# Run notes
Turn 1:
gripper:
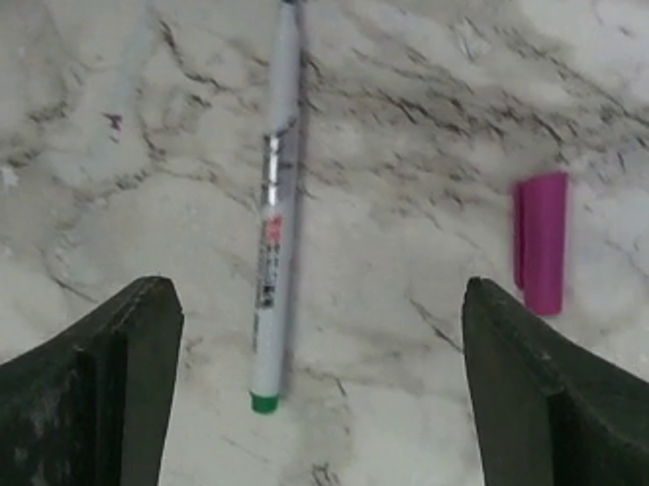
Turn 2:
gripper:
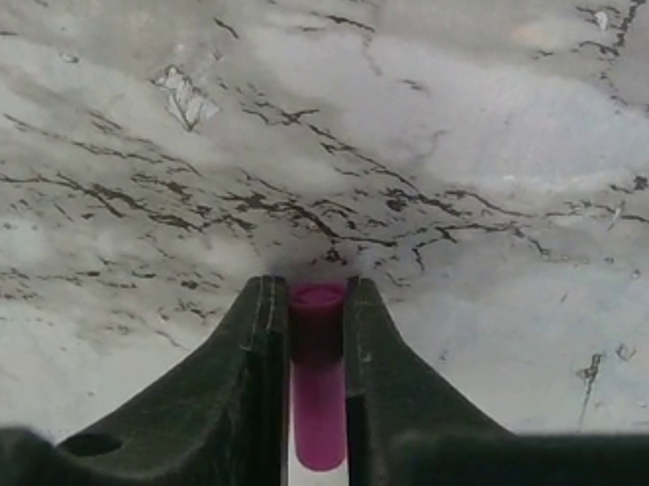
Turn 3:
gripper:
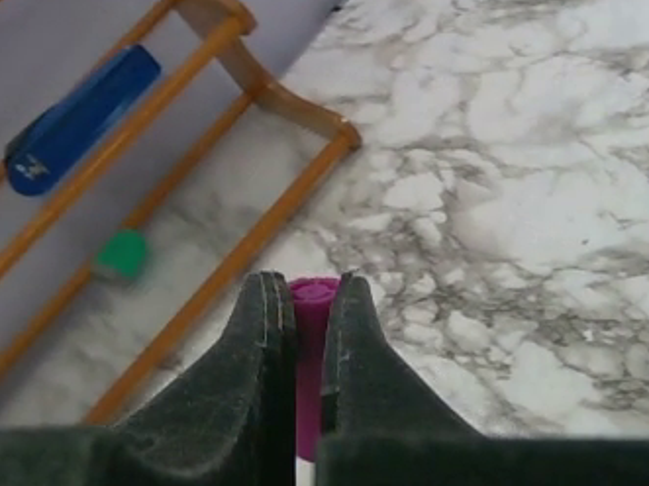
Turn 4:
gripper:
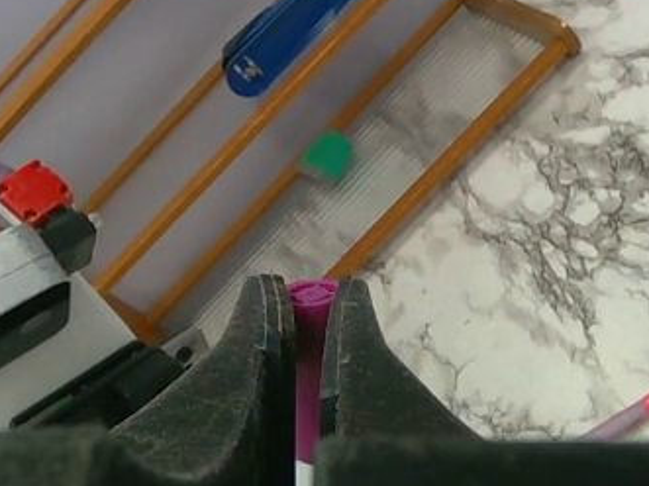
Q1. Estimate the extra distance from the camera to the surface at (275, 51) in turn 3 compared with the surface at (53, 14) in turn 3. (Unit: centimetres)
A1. approx. 17.6 cm

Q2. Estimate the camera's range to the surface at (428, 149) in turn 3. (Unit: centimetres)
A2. approx. 65.3 cm

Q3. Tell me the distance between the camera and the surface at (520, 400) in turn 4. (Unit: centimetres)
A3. approx. 51.2 cm

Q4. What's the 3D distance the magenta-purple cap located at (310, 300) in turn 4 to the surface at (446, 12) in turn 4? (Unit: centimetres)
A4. approx. 69.0 cm

